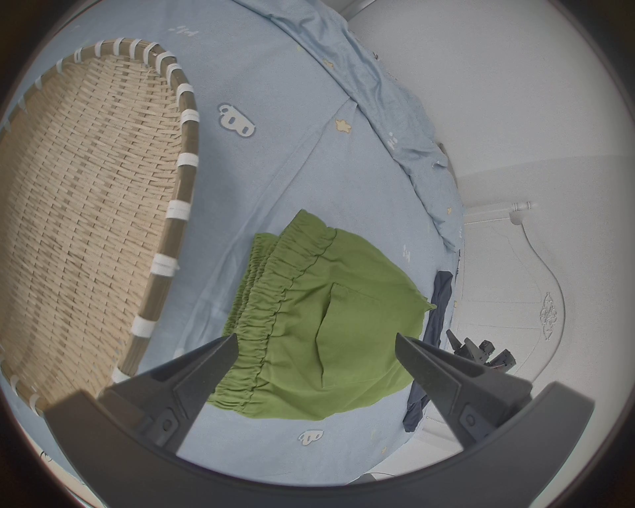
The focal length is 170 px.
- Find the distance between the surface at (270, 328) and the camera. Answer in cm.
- About 13.4 cm.
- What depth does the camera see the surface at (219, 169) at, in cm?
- Roughly 14.4 cm.
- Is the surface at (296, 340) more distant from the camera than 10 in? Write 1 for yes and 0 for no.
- 0
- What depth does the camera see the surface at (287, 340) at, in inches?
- It's about 5.8 in away.
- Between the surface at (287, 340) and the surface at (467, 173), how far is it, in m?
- About 1.884 m.
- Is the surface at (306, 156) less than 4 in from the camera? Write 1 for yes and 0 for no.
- 0
